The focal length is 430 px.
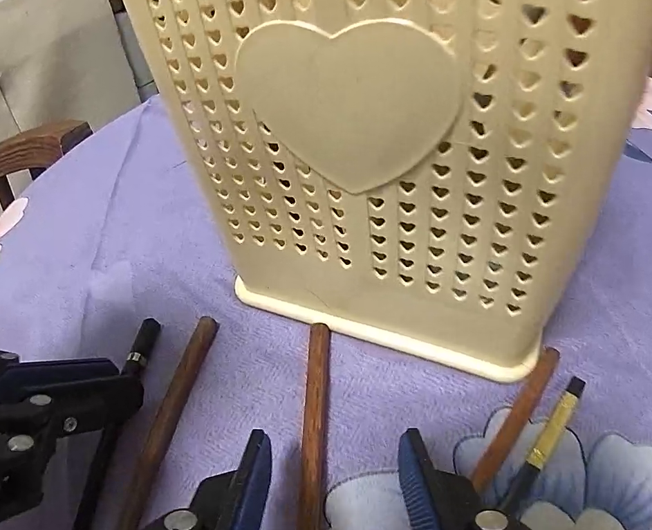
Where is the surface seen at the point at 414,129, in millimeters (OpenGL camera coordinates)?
(20, 32, -95)

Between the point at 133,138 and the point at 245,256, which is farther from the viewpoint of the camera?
the point at 133,138

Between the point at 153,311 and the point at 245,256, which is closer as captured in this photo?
the point at 245,256

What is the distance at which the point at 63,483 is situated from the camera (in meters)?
0.130

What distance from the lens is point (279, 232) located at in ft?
0.490

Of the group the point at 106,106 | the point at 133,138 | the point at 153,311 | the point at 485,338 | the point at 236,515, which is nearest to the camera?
the point at 236,515

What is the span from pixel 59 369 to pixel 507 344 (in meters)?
0.164

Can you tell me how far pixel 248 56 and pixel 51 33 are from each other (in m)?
0.942

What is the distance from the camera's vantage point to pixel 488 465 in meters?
0.118

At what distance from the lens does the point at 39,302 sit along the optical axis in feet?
0.689

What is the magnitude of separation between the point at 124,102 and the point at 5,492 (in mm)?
1029

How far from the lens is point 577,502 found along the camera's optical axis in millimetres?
106

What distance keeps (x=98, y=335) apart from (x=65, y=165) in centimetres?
24.6

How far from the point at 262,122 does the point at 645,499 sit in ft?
0.568

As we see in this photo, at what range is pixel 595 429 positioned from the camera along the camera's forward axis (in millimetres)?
122

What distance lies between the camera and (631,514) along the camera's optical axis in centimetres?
9.7

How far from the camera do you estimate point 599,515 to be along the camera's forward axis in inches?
3.93

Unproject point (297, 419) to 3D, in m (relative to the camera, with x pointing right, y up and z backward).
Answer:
(-0.010, -0.054, -0.143)

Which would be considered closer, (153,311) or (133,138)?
(153,311)

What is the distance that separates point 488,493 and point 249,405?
0.091 meters

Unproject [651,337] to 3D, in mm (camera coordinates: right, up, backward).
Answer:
(142, -26, -144)

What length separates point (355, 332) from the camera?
0.538 ft

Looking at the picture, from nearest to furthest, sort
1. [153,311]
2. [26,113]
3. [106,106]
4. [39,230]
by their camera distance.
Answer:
1. [153,311]
2. [39,230]
3. [26,113]
4. [106,106]
